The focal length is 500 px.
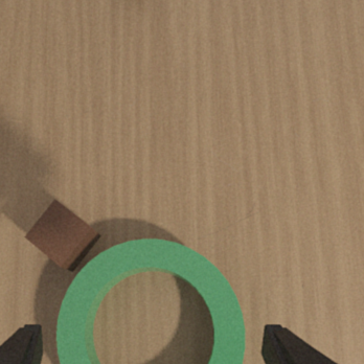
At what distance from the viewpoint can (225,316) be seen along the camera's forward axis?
288 millimetres

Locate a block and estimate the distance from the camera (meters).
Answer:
(63, 237), 0.297 meters

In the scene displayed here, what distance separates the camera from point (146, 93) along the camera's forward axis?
0.35 meters

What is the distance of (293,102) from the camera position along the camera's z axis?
34.8 cm

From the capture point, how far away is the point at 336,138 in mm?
340

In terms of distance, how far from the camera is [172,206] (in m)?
0.33

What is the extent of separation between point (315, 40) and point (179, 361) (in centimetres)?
23.6

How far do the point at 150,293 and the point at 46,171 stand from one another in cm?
11.2

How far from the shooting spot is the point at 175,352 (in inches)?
12.04

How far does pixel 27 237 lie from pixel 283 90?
0.20m

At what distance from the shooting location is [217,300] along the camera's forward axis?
290 millimetres

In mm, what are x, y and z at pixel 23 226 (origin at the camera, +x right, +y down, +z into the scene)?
(-109, 31, 331)

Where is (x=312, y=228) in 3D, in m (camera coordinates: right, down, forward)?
(0.082, 0.030, 0.324)

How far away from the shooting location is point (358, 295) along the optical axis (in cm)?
31.2

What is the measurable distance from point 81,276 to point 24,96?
0.482ft
